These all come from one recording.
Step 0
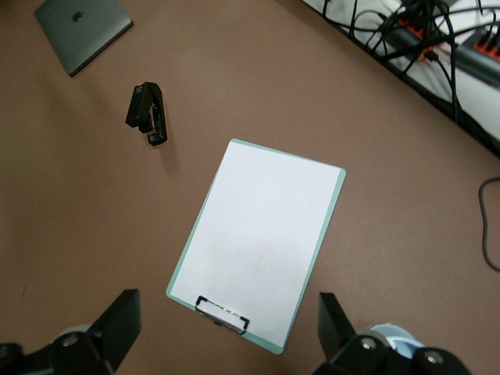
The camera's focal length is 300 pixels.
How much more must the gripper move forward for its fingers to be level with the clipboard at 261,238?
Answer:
~33.7 centimetres
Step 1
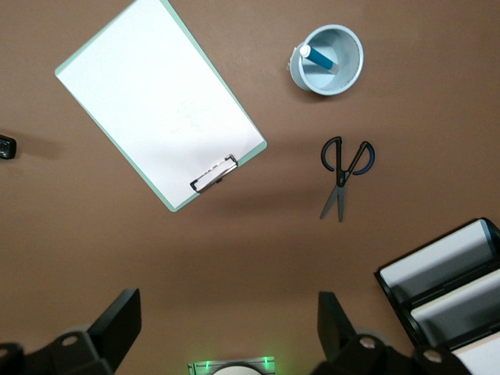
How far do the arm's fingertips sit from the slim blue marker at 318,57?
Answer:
~37.0 centimetres
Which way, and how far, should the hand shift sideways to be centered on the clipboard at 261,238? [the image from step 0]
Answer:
Right 3.1 centimetres
